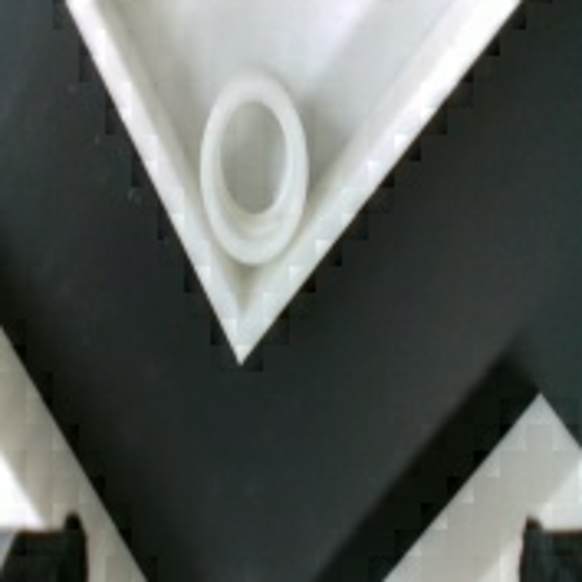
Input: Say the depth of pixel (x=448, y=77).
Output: Approximately 152 millimeters.
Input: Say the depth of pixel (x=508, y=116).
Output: Approximately 188 millimeters.
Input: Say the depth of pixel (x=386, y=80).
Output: Approximately 179 millimeters.
